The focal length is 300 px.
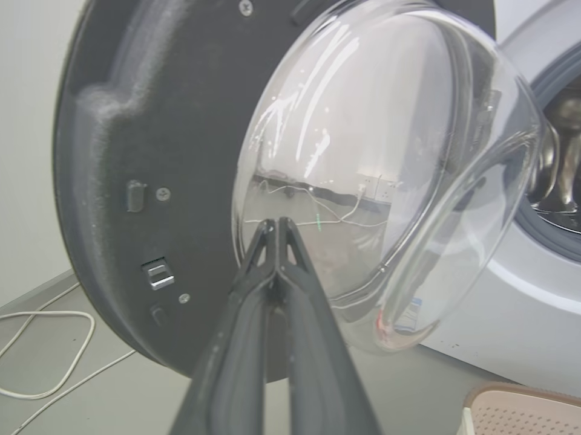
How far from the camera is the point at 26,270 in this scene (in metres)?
0.719

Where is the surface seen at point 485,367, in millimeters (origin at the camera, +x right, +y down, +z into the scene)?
(388, 301, 604)

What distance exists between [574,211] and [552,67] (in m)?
0.546

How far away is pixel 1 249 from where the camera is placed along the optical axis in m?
0.653

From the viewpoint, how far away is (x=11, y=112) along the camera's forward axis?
22.24 inches

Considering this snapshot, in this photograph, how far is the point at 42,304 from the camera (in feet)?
2.561

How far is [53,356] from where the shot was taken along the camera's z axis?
0.650 metres

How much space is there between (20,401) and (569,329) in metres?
1.006

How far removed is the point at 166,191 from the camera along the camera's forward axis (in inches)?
5.06

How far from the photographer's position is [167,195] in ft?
0.424

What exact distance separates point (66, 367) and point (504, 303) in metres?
0.882

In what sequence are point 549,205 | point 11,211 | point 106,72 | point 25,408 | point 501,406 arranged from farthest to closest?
point 549,205
point 11,211
point 25,408
point 501,406
point 106,72

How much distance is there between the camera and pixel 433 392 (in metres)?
0.595

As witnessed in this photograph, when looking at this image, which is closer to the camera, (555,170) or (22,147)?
(22,147)

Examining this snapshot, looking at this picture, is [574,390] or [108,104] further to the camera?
[574,390]

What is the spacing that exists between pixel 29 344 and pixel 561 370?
1103 millimetres

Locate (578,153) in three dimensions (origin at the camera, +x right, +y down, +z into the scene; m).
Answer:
(0.669, -0.148, 0.681)

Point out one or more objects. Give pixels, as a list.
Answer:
- white cable (43, 350)
- door (140, 121)
